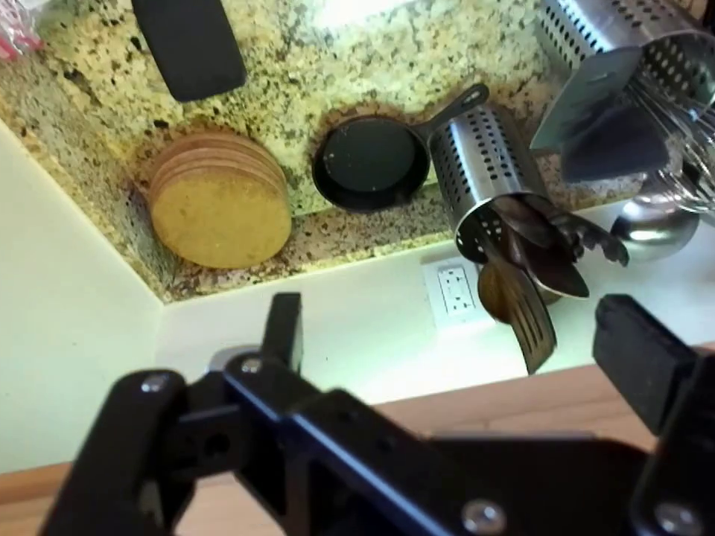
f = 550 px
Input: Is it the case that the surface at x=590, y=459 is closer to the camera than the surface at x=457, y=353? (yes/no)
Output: yes
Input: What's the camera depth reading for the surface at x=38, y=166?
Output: 60.8cm
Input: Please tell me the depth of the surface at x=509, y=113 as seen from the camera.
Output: 71.6cm
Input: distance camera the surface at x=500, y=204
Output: 58.0cm
